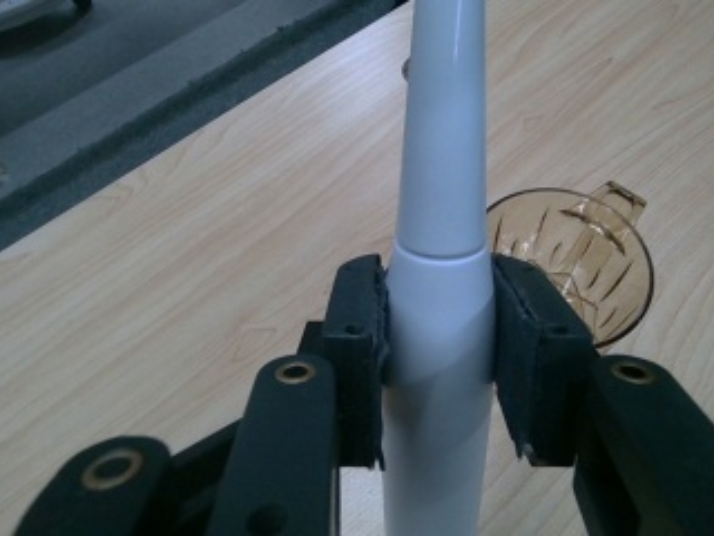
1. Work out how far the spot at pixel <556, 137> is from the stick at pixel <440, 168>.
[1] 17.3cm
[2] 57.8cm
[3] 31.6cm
[3] 31.6cm
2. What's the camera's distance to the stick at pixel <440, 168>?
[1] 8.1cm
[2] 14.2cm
[1] 8.1cm
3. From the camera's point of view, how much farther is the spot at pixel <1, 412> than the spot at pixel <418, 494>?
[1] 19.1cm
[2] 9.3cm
[1] 19.1cm
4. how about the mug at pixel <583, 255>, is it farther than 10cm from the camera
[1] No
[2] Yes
[2] Yes
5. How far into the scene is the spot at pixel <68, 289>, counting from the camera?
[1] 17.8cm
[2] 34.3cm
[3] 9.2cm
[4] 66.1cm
[2] 34.3cm
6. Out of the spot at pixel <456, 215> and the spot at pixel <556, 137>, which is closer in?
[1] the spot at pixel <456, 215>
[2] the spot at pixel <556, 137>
[1] the spot at pixel <456, 215>
